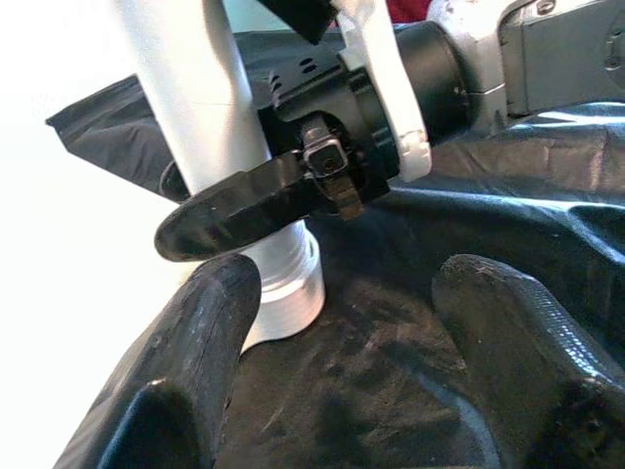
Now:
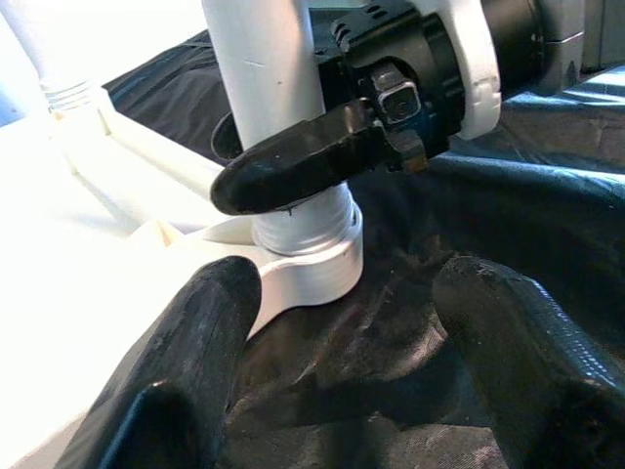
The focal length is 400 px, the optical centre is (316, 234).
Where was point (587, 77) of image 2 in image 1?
[517, 120]
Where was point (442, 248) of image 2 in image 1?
[403, 278]
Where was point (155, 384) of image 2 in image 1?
on the gripper
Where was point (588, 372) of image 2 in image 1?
on the gripper
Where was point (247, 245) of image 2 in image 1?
hidden
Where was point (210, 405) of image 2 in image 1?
on the gripper
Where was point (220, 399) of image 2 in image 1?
on the gripper
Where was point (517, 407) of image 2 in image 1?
on the gripper
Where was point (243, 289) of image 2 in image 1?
on the gripper
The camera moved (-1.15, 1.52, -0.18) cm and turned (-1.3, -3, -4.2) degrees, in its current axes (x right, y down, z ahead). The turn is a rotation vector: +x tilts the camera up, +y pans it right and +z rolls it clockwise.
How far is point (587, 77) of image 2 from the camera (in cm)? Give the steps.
Match in image 1: (517, 120)
Lens distortion: small
Corrected for the turn = (517, 120) rotated by (1.3, 3, 4.2) degrees = (554, 123)
Parallax in y = 123 - 77 = 46 px
Pixels from centre = 123 - 234 = -111 px
Depth = (focal length * move down - pixels from centre * move ahead) / parallax = (400 * 1.52 - (-111) * (-0.18)) / 46 = (608 - 19.98) / 46 = 588.02 / 46 = 12.8 cm
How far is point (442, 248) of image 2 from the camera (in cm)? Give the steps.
Match in image 1: (403, 278)
Lens distortion: small
Corrected for the turn = (403, 278) rotated by (1.3, 3, 4.2) degrees = (422, 276)
Parallax in y = 276 - 248 = 28 px
Pixels from centre = 276 - 234 = 42 px
Depth = (focal length * move down - pixels from centre * move ahead) / parallax = (400 * 1.52 - 42 * (-0.18)) / 28 = (608 - (-7.56)) / 28 = 615.56 / 28 = 22.0 cm
